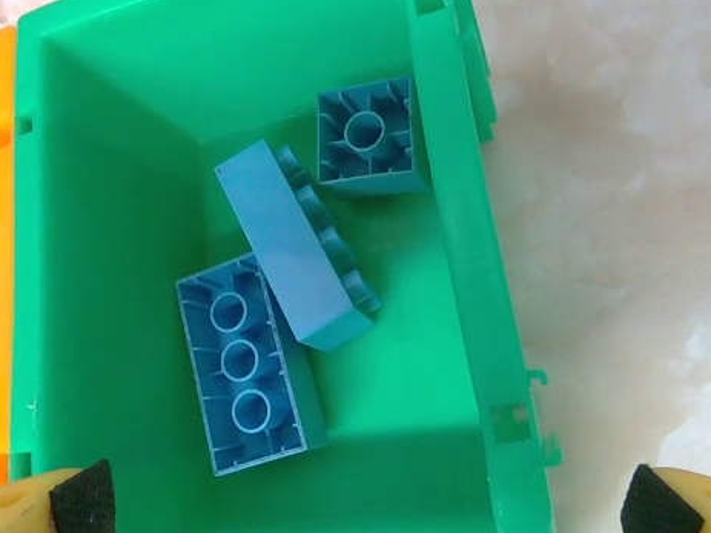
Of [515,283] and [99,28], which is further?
[515,283]

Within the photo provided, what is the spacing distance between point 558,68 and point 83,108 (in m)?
0.150

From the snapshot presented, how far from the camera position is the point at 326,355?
0.206 m

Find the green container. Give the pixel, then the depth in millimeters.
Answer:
[462,201], 121 millimeters

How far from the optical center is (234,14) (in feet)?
0.550

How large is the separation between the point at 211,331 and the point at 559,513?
0.122 m

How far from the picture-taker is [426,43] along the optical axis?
0.424ft

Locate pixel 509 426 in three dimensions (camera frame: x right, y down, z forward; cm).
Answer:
(2.8, 2.9, 11.0)

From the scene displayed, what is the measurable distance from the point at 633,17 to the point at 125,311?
18.4cm

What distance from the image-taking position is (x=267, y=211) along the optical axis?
0.186 m

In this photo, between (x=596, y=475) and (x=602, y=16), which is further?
(x=602, y=16)

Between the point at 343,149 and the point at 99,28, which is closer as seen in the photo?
the point at 99,28

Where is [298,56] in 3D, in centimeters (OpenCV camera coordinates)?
(-1.8, -6.5, 18.8)

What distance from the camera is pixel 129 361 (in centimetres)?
17.6

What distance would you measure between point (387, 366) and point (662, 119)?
116 millimetres

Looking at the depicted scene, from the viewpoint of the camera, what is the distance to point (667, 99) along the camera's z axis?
0.185 m

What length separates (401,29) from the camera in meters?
0.179

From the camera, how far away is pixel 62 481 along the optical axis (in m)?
0.084
